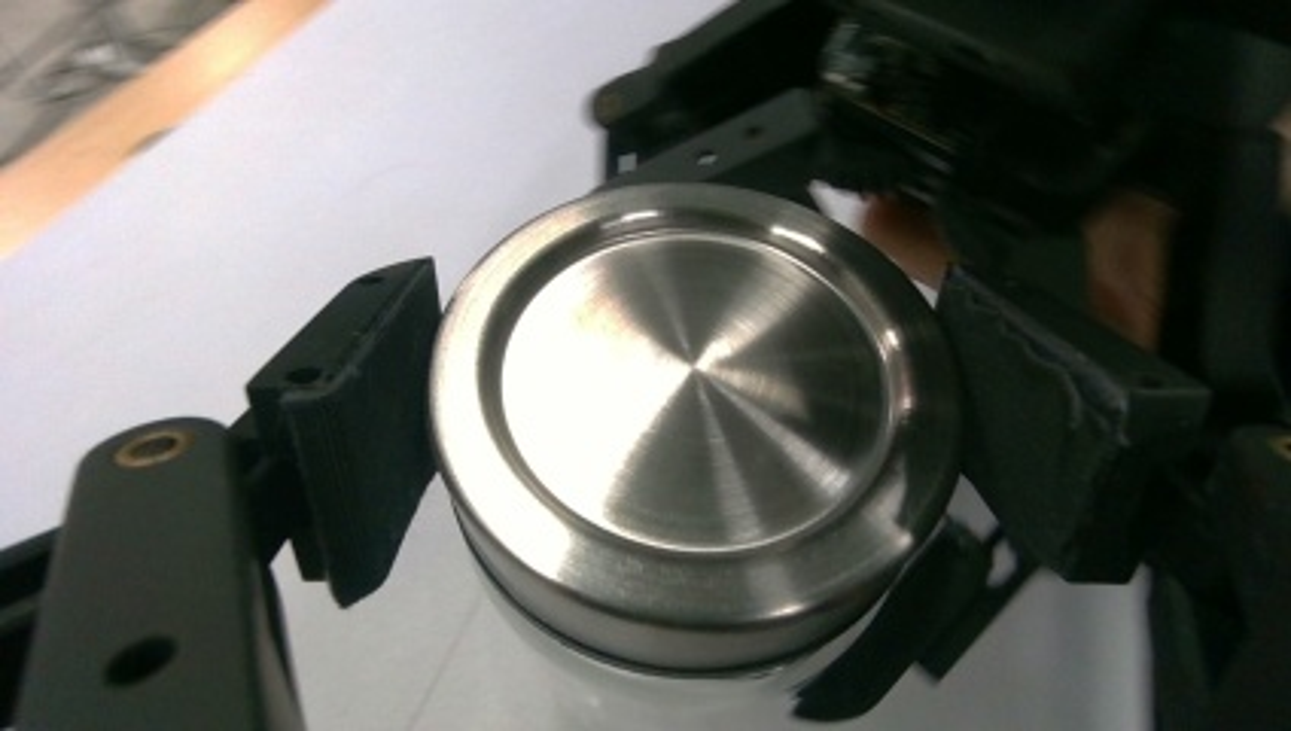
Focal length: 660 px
depth of the brushed metal lid at pixel (695, 403): 0.082m
gripper opening for the brushed metal lid at pixel (695, 403): 0.065m
